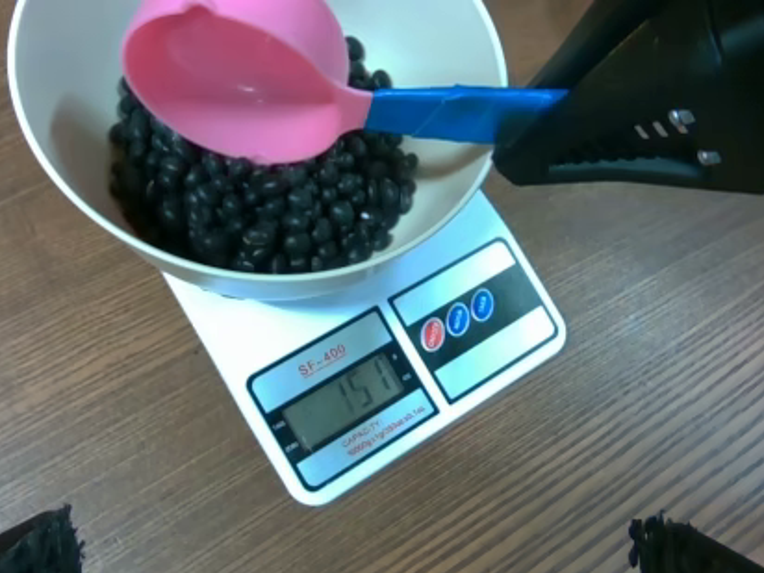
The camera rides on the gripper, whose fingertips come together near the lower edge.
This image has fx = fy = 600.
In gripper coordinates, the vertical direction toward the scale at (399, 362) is down.
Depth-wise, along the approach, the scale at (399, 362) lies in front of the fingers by 17 centimetres.
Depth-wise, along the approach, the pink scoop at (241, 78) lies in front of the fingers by 14 centimetres.
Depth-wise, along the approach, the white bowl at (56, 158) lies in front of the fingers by 12 centimetres.
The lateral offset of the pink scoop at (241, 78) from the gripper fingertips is 4 centimetres left.
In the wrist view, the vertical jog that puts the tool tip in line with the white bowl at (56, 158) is 4 centimetres up.
